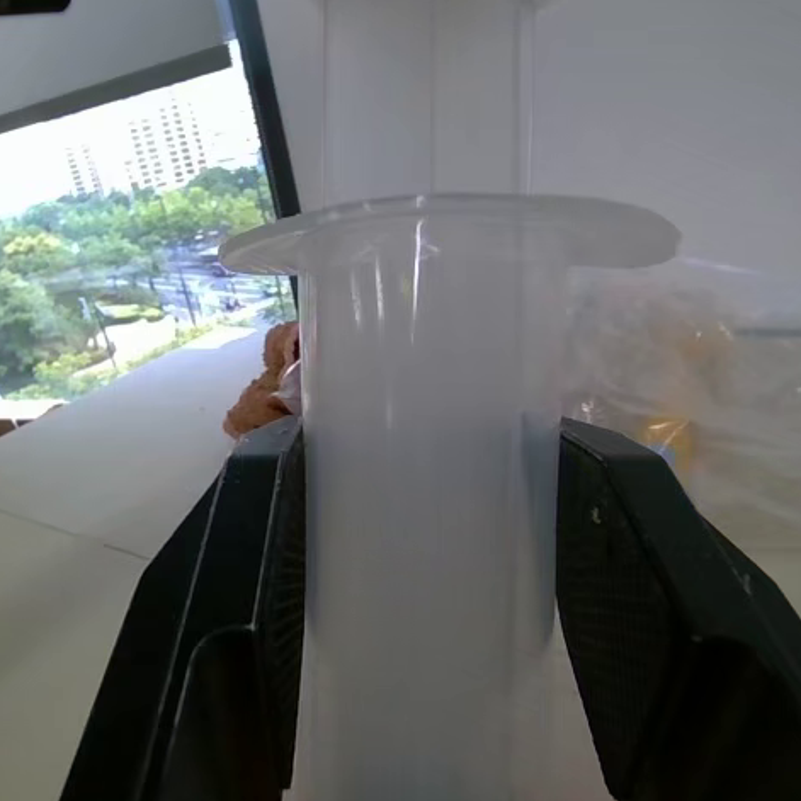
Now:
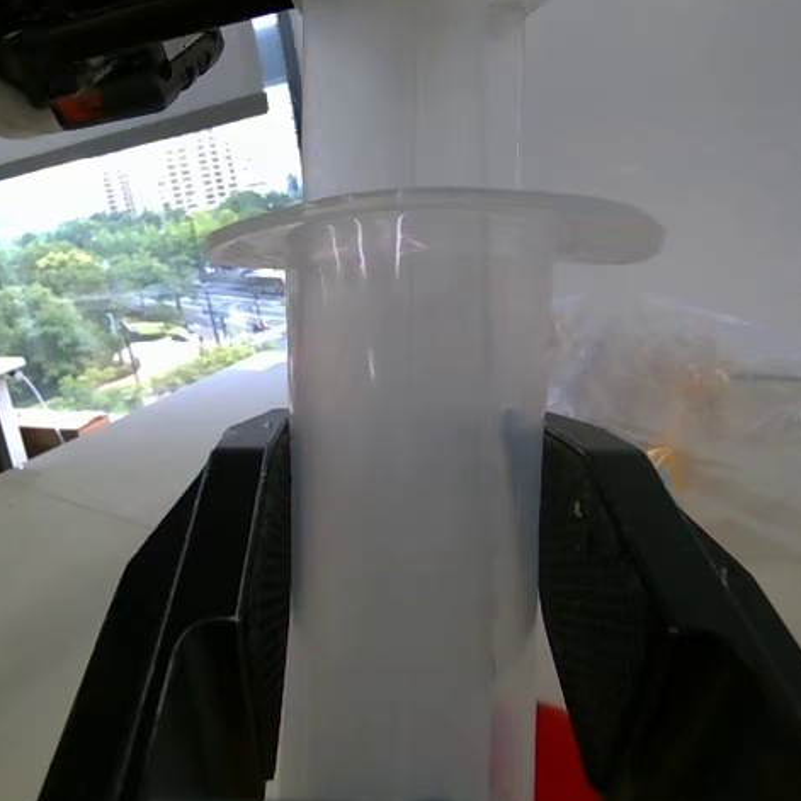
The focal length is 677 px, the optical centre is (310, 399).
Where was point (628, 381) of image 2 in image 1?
[620, 343]
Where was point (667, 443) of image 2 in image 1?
[672, 415]
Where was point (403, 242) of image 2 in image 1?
moved
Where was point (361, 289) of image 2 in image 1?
moved
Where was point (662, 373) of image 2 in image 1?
[658, 332]
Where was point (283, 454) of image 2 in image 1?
on the gripper
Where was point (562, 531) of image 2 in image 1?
on the gripper
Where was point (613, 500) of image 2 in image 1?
on the gripper
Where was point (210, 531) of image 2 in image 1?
on the gripper
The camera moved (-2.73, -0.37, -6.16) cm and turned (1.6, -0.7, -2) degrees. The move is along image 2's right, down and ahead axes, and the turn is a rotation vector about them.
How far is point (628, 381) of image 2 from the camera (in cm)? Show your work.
In image 1: (620, 343)
Lens distortion: small
Without the rotation = (620, 343) rotated by (-1.6, 0.7, 2) degrees = (631, 373)
Shift in y = 373 - 381 = -8 px, too small to triangulate
Estimated depth ≈ 45.0 cm
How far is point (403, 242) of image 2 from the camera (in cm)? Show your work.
In image 1: it moved, so can't triangulate
Estimated depth ≈ 7.9 cm
